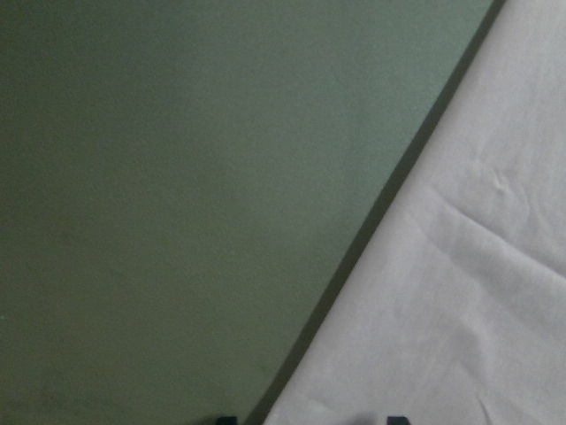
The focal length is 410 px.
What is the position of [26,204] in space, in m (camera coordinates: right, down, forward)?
(-0.087, -0.004, 0.139)

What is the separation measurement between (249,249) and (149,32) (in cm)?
8.5

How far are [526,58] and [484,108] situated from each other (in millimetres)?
29

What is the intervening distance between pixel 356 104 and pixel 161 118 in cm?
7.3

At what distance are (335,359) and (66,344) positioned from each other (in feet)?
0.316

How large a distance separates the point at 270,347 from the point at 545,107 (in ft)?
0.491

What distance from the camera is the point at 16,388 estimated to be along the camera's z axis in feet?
0.455

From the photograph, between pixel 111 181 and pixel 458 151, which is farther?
pixel 458 151

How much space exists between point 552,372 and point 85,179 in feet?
0.657

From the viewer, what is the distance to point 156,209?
0.146 m

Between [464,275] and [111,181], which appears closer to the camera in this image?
[111,181]

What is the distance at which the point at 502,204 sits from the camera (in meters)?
0.169

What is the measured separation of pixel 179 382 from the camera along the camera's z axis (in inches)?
5.82

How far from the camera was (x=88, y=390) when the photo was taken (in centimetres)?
14.3

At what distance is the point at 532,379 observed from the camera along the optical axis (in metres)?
0.171

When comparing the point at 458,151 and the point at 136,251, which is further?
the point at 458,151

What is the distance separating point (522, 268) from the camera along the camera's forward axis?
0.555 ft

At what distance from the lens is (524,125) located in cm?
17.0

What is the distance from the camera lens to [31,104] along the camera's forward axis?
139 mm

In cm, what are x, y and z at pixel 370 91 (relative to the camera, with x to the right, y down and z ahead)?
(3.4, -4.8, 15.9)

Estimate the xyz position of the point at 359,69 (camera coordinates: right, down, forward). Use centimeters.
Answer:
(2.9, -5.6, 15.8)
